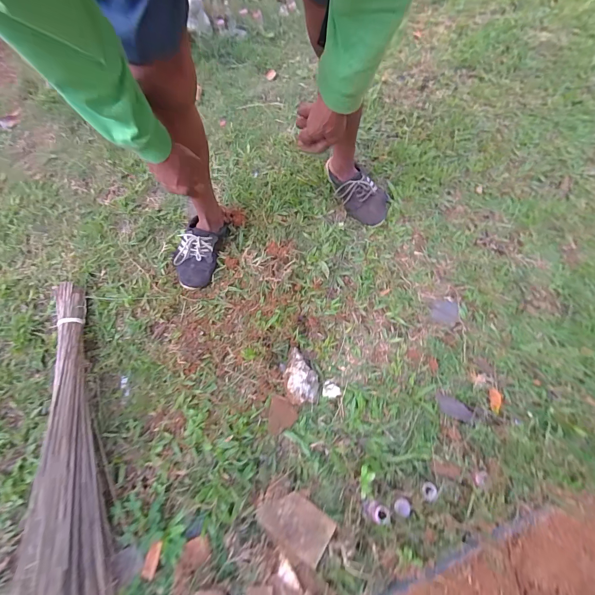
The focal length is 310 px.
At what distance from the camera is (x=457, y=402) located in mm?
721

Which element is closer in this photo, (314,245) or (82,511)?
(82,511)

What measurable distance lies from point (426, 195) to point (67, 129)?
116.9 cm

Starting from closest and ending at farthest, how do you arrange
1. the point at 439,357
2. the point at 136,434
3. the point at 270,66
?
the point at 136,434 → the point at 439,357 → the point at 270,66

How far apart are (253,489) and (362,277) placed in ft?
1.860

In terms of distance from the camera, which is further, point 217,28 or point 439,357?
point 217,28

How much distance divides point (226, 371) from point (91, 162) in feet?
2.528

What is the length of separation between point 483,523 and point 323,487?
296 millimetres

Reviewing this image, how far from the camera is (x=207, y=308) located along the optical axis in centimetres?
81.9

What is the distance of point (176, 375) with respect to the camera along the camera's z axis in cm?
74.5

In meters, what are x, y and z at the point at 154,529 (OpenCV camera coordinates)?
(-0.262, 0.426, 0.577)

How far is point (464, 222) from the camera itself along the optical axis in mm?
909

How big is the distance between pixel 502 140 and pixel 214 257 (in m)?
0.938

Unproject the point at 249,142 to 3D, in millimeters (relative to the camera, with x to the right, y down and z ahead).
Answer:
(-152, -495, 1002)

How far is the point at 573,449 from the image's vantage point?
2.023 ft

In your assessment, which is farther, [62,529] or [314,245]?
[314,245]

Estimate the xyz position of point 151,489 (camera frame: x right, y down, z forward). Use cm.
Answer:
(-29.8, 39.1, 63.8)

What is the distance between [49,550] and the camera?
0.529 metres

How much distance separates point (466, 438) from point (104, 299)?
0.916 m

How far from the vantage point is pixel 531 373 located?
72.6 cm

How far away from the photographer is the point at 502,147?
3.141 ft

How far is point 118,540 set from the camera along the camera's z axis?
588mm

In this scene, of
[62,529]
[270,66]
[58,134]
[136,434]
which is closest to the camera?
[62,529]
